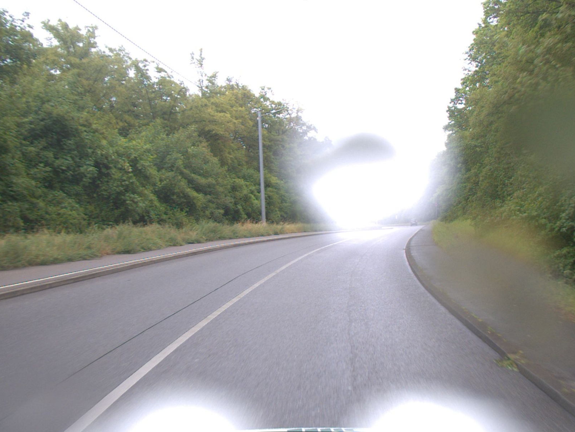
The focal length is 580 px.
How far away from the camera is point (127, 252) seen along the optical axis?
21.5 meters

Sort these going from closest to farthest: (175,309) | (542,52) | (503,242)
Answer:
1. (542,52)
2. (175,309)
3. (503,242)

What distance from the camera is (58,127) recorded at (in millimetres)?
25016

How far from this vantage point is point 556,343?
650cm

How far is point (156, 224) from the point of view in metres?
29.1

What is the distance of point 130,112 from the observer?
53.1m

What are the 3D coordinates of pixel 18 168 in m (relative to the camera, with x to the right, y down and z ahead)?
(-9.54, -1.61, 20.84)

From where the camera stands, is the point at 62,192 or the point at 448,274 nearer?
the point at 448,274

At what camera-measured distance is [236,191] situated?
46088mm

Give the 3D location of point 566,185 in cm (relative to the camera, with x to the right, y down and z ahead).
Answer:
(585, -62, 1202)

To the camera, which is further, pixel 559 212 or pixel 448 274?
pixel 448 274

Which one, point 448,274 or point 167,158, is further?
point 167,158

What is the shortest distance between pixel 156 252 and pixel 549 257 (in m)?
14.0

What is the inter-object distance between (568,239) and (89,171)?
64.4 ft

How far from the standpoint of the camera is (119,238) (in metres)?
21.5

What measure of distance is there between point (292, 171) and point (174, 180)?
137 feet

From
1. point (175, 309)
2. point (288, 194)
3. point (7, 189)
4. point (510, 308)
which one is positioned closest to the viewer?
point (510, 308)

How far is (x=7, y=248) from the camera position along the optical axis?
14950 mm

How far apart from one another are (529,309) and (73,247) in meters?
14.9

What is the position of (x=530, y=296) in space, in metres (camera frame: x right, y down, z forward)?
(4.08, 1.28, 9.65)

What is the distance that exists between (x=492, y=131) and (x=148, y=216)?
1759 centimetres

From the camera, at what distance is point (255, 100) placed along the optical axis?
70.6 meters

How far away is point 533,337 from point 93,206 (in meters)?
22.8
